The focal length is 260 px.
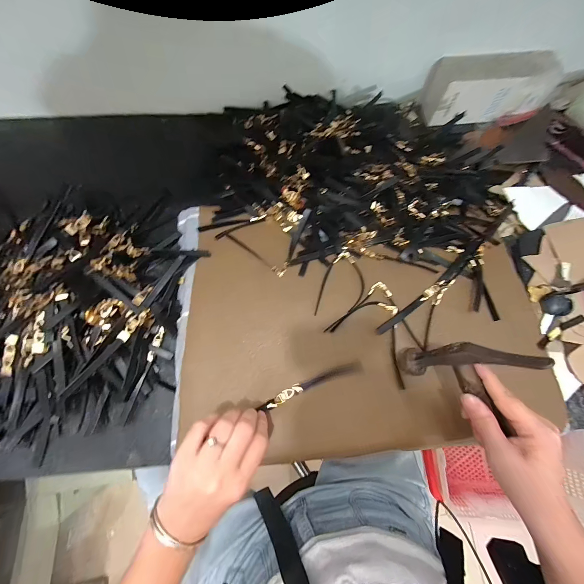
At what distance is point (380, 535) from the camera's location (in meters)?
0.330

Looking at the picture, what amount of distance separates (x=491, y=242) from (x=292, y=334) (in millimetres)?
338

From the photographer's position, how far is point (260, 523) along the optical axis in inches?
16.89

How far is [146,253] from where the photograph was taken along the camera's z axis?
0.387 m

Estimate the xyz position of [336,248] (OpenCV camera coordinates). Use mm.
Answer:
(67, -66, 400)

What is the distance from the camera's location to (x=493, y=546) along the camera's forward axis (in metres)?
0.294

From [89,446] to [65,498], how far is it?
0.688 m

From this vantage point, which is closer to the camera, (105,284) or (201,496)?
(201,496)

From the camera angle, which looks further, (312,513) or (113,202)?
(113,202)

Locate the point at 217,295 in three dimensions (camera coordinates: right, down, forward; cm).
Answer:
(-10.8, 0.6, 38.3)

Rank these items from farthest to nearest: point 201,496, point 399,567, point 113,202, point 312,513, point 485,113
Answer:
1. point 485,113
2. point 113,202
3. point 312,513
4. point 399,567
5. point 201,496

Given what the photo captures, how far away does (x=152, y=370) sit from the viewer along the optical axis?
368 millimetres

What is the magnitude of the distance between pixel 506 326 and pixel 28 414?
64.4cm

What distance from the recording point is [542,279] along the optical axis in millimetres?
408

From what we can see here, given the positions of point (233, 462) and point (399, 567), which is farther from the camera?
point (399, 567)

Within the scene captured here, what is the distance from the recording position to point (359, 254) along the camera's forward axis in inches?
15.95

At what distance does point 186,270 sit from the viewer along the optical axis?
1.322 feet

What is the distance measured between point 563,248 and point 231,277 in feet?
1.779

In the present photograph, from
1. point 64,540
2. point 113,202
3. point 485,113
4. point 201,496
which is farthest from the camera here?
point 64,540

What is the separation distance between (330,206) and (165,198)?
0.919 ft

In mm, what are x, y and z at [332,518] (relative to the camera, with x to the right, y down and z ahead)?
(61, 341, 390)

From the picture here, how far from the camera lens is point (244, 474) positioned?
240 mm

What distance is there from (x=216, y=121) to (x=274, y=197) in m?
0.237
